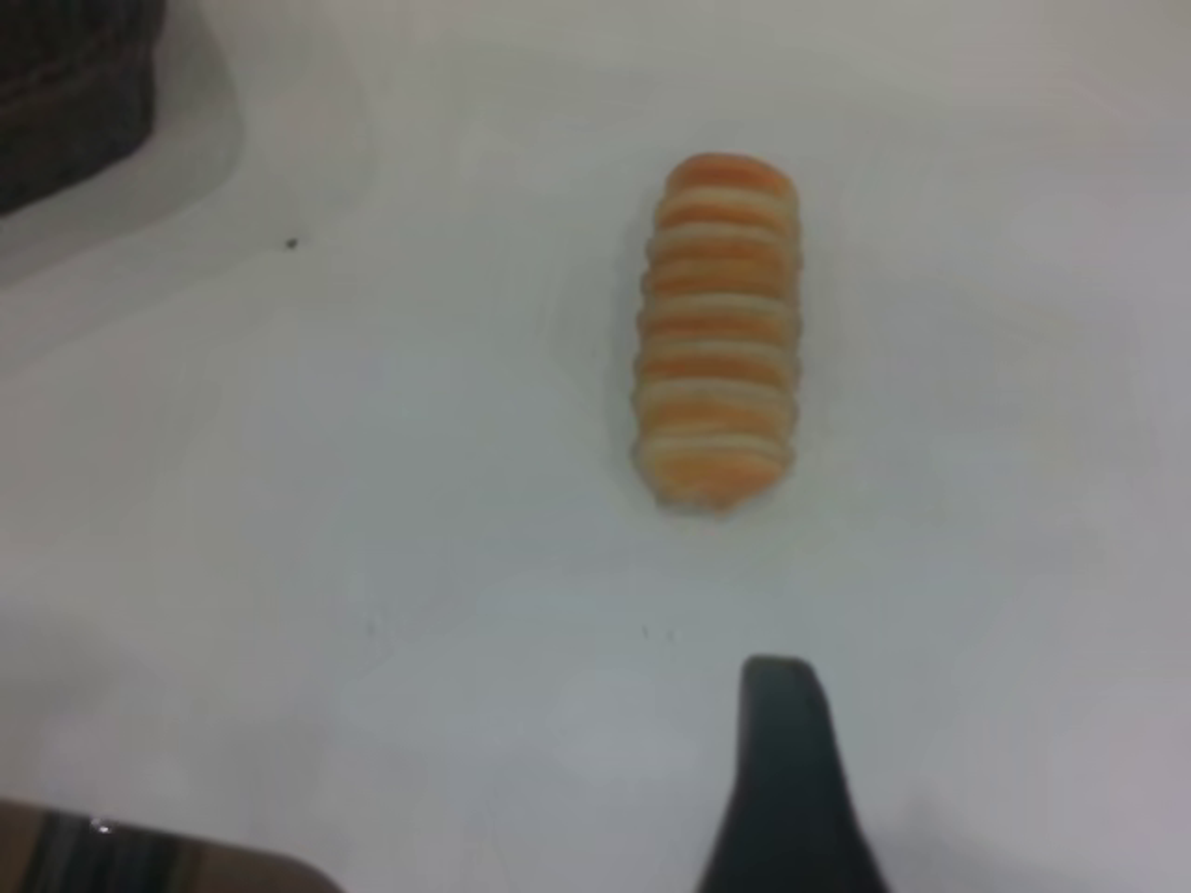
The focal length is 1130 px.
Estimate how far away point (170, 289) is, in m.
0.49
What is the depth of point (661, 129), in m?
0.50
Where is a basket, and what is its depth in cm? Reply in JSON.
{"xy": [77, 56], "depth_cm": 45.4}
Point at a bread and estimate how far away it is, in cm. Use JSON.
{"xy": [717, 324], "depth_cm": 42.5}
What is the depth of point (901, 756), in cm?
41.1
